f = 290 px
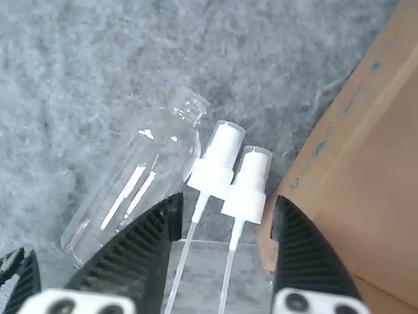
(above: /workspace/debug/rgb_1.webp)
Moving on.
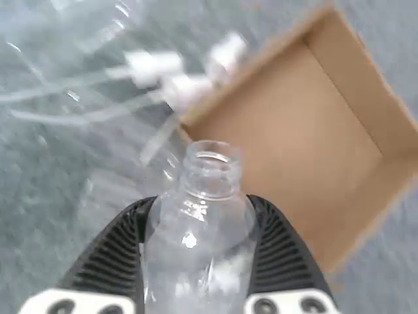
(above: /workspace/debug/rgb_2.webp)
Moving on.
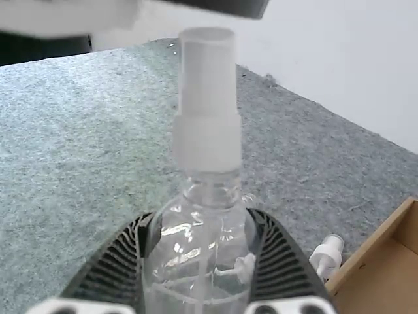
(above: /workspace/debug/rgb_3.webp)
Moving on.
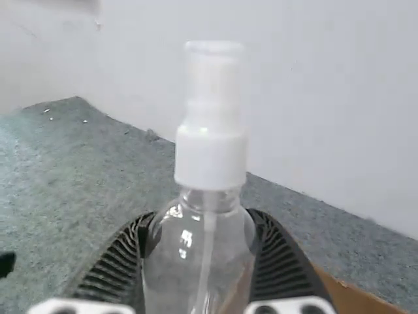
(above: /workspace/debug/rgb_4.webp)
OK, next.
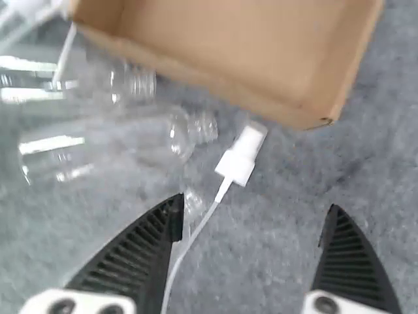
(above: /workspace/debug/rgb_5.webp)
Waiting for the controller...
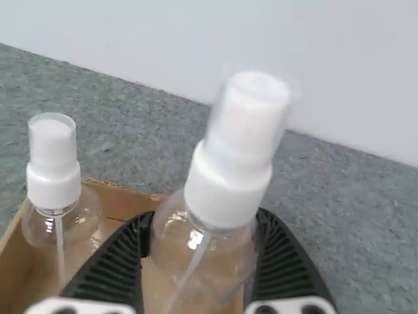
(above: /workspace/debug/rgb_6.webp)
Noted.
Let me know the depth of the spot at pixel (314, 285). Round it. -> Approximately 8 centimeters
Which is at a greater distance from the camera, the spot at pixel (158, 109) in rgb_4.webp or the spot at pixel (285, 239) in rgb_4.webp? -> The spot at pixel (158, 109) in rgb_4.webp
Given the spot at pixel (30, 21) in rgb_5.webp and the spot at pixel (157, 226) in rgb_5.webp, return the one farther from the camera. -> The spot at pixel (30, 21) in rgb_5.webp
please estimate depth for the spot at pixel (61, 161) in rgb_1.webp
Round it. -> Approximately 18 centimeters
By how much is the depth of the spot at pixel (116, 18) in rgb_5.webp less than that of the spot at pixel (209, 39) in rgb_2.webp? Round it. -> 5 centimeters
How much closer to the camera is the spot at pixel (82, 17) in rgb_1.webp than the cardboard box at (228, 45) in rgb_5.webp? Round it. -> 6 centimeters
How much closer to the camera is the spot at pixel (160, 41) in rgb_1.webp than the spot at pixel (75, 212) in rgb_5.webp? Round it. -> 5 centimeters
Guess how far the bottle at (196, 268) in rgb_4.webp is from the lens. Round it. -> Approximately 10 centimeters
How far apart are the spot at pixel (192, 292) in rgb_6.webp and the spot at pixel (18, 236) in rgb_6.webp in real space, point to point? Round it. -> Approximately 20 centimeters
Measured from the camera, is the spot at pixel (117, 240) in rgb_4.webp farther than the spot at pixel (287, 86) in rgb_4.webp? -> No
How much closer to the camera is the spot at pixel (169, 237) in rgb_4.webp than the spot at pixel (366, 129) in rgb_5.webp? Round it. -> 11 centimeters
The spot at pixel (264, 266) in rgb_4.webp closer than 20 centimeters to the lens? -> Yes
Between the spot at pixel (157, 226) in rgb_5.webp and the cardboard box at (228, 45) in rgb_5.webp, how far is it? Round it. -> Approximately 15 centimeters
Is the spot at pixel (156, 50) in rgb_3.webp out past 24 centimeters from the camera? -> Yes
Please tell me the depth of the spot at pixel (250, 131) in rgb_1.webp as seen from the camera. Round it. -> Approximately 17 centimeters
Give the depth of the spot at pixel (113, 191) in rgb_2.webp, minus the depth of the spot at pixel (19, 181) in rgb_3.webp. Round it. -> -4 centimeters
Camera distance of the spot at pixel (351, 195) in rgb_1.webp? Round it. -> Approximately 18 centimeters
